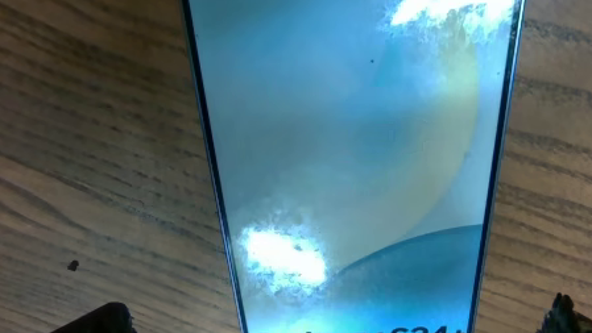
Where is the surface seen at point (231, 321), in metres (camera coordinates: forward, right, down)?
(0.150, -0.022, 0.054)

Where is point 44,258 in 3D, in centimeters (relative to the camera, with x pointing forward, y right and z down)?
(14.2, -7.8, 2.9)

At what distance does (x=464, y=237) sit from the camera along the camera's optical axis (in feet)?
0.390

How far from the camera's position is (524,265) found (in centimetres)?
13.3

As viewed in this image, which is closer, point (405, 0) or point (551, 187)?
point (405, 0)

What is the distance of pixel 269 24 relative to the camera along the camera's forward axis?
0.098 metres

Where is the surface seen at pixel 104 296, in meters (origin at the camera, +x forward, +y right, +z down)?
(0.148, -0.063, 0.043)

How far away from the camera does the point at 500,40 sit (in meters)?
0.095

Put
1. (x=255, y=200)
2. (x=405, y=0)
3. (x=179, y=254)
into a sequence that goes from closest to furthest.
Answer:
1. (x=405, y=0)
2. (x=255, y=200)
3. (x=179, y=254)

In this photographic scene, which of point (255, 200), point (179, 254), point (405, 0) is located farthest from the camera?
point (179, 254)

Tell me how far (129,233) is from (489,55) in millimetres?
114

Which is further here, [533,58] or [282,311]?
[282,311]

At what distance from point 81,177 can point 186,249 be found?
0.036 metres

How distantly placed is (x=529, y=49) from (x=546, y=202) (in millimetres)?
48

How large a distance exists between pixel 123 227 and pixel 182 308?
0.035 metres

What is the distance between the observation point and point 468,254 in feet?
0.398

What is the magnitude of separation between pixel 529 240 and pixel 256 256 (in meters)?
0.086

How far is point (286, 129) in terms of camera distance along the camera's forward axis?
4.28 inches

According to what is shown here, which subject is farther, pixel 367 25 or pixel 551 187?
pixel 551 187

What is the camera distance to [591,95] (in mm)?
108

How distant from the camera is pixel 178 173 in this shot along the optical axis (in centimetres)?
12.6

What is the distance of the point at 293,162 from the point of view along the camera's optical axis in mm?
113

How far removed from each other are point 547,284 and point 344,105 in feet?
0.319
